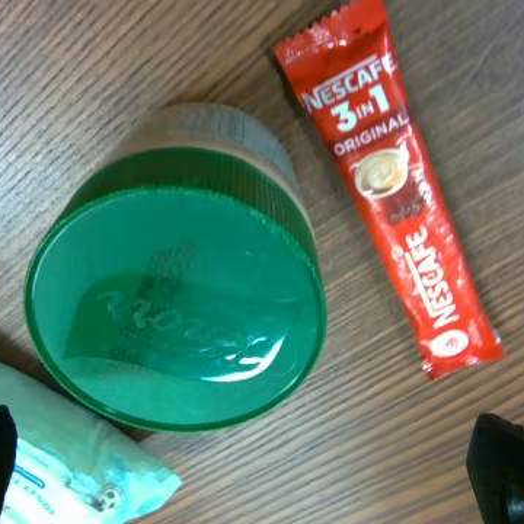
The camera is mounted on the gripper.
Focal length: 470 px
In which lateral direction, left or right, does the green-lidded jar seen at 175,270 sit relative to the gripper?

Left.

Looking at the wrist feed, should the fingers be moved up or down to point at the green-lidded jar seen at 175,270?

Up.

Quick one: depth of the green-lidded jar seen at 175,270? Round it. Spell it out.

Ten centimetres.

